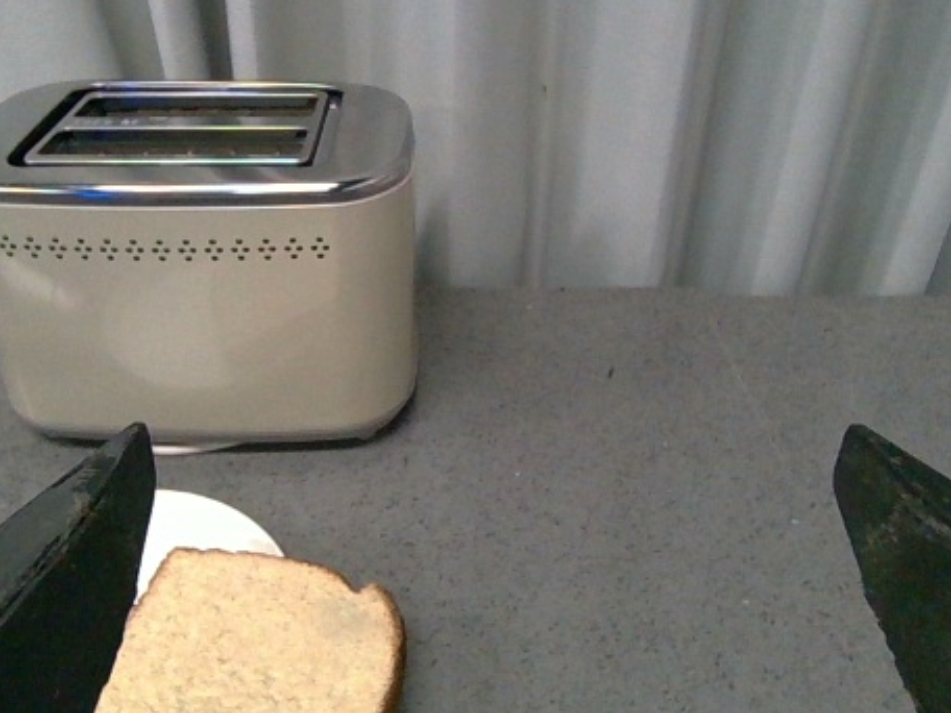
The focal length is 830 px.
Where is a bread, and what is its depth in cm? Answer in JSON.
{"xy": [249, 651], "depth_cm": 36.0}
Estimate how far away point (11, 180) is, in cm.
40.8
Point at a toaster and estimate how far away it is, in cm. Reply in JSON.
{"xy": [188, 251], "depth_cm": 42.0}
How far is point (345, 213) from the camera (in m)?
0.414
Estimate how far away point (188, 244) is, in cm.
41.8
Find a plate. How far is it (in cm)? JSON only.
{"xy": [184, 520], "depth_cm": 44.0}
